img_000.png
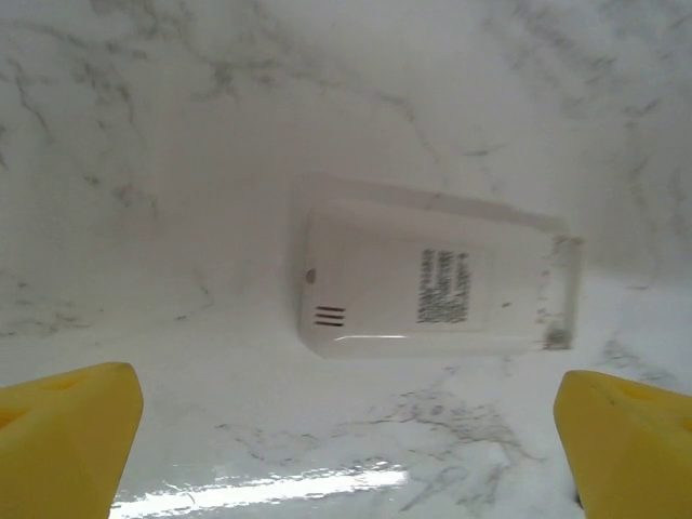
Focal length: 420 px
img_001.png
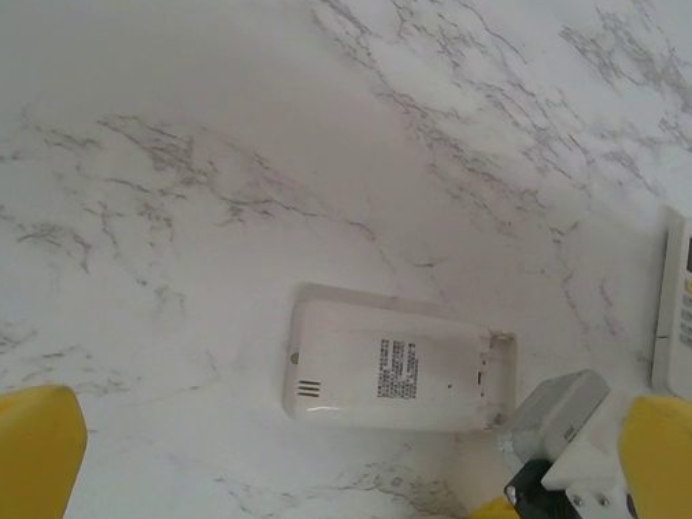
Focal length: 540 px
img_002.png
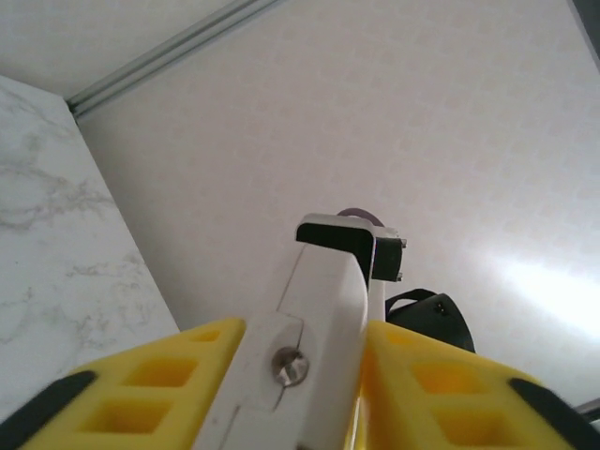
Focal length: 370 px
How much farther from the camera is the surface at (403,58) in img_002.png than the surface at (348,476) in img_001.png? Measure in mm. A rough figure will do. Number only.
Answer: 473
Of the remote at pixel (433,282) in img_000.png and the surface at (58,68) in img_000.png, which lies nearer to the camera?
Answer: surface at (58,68) in img_000.png
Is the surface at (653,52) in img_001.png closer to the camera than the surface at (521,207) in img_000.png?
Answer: No.
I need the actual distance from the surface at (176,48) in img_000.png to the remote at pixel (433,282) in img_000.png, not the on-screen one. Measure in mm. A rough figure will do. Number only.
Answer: 111
